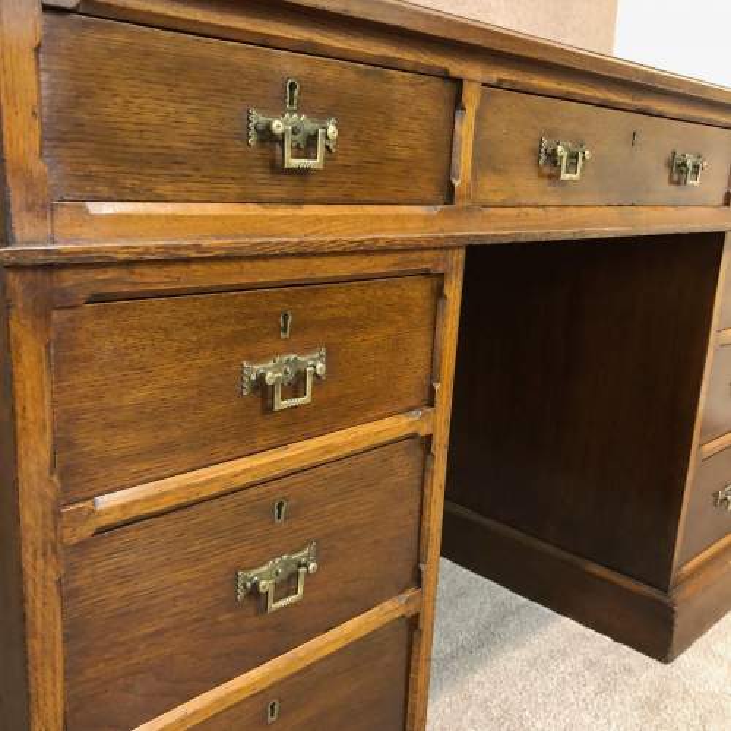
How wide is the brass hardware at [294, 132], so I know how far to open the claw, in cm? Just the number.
7.9

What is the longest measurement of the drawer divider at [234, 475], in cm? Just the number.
33.5

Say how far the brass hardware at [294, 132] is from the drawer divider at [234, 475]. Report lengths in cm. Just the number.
30.3

